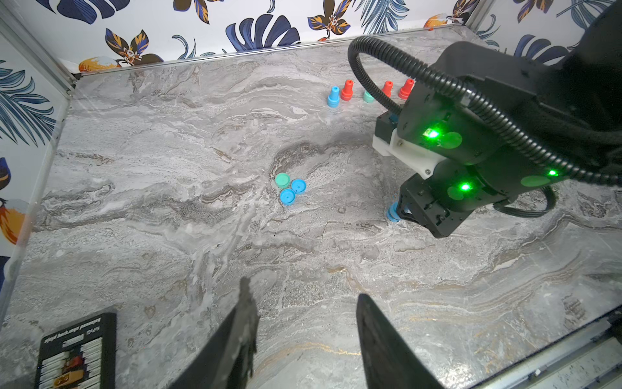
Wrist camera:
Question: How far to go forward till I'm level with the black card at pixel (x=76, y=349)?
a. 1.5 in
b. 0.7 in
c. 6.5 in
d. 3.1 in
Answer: d. 3.1 in

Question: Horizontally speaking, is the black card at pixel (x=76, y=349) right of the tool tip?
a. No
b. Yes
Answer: a. No

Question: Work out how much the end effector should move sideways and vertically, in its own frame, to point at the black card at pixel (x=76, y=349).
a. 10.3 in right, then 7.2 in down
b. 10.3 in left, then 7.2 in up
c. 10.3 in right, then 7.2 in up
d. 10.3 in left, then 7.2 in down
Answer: d. 10.3 in left, then 7.2 in down

